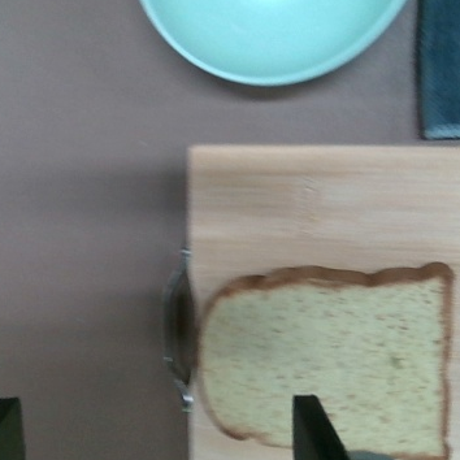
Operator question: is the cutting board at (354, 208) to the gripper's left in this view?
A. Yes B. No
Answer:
B. No
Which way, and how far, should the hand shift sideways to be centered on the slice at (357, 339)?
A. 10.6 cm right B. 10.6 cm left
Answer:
A. 10.6 cm right
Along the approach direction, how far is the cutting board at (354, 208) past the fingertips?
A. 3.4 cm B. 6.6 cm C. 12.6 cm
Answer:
C. 12.6 cm
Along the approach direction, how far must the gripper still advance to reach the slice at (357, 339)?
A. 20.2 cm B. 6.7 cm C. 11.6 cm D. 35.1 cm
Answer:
C. 11.6 cm
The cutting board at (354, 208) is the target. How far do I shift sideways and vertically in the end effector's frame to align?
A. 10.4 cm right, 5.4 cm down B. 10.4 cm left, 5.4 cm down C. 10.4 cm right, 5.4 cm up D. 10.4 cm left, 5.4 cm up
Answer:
C. 10.4 cm right, 5.4 cm up
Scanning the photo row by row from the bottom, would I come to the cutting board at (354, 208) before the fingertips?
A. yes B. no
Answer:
B. no
